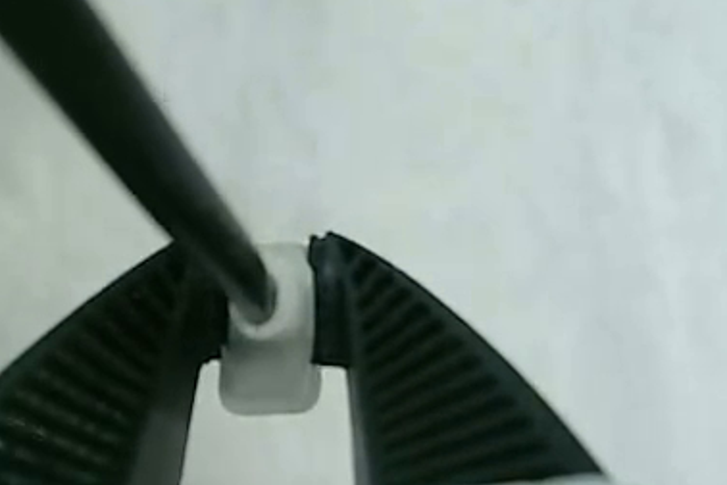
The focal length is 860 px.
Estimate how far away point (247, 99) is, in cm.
24.5
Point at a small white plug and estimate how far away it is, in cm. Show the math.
Location: (270, 360)
Edge pixels: (227, 328), (314, 328)
Span in pixels = 314 - 227 = 87 px
True span ≈ 1.2 cm
Depth = focal length × true span / span in pixels = 860 × 1.2 / 87 = 11.9 cm
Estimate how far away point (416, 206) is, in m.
0.248
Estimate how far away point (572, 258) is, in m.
0.247
